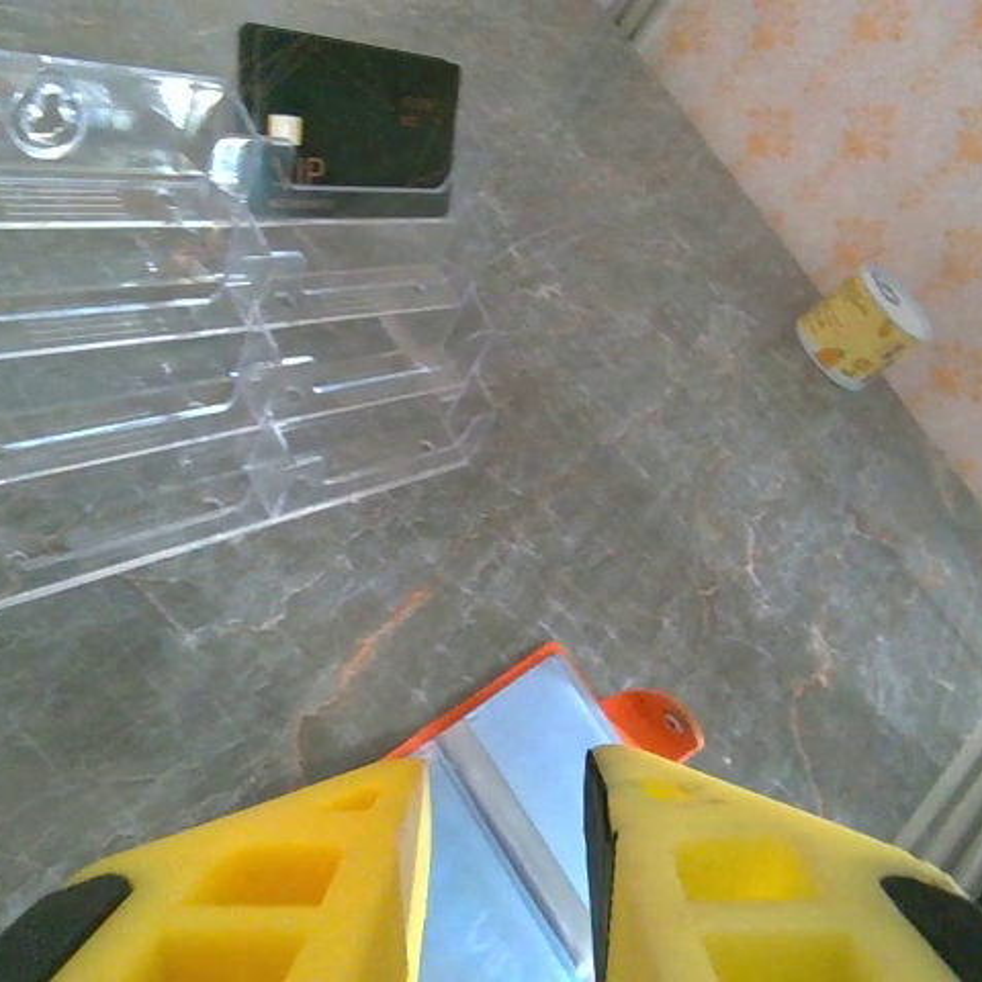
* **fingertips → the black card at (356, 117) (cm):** 24
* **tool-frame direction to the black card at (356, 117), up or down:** up
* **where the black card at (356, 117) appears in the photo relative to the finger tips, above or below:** above
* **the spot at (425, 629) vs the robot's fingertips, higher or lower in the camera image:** higher
